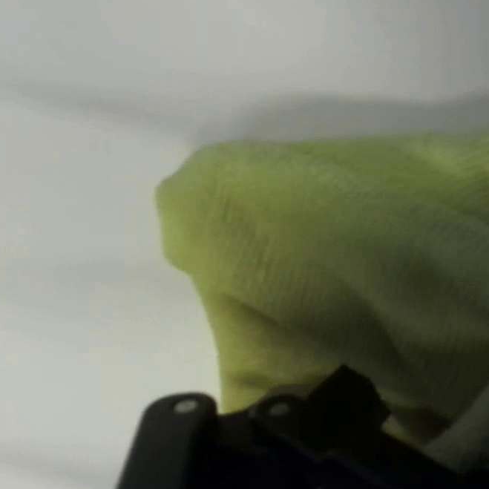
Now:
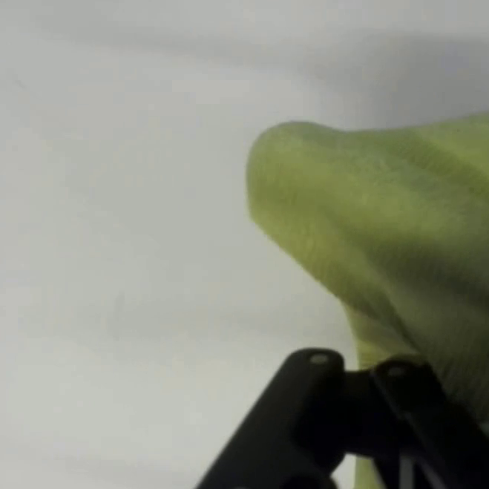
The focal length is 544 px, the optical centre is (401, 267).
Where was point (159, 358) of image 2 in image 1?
out of view
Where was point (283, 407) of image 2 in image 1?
on the gripper
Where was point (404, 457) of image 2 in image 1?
on the gripper
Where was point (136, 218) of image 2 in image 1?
out of view
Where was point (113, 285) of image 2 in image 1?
out of view
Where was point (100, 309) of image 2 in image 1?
out of view
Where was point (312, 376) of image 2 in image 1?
on the gripper
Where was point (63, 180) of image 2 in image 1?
out of view
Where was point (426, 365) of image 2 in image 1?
on the gripper
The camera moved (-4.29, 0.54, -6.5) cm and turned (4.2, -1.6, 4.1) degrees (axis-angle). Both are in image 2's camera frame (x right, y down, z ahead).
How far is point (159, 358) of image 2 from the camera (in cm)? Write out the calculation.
Same point in image 1: out of view, so can't triangulate
Estimated depth ≈ 22.8 cm
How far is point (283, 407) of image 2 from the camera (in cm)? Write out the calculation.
Same point in image 1: it moves with the camera, so can't triangulate
Estimated depth ≈ 10.9 cm
